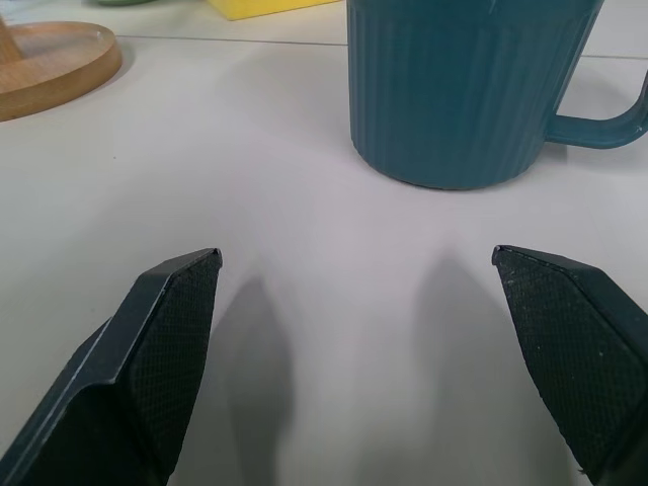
Q1. ok so the mug located at (460,91) and the spot at (588,450), which one is further away from the camera in this shot
A1. The mug located at (460,91).

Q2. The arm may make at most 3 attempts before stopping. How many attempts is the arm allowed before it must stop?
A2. The arm is allowed 3 attempts.

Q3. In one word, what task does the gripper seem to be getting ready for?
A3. Grasping

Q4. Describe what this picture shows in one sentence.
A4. Two open black gripper jaws point toward a ribbed teal mug on a white surface, with a round wooden base, a yellow object and a bit of something green near the top edge.

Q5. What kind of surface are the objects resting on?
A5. They are resting on a smooth white tabletop.

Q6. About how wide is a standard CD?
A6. A standard CD is about 12 centimetres across.

Q7. What is the depth value of the spot at (300,238), in centimeters?
A7. 13.5 cm.

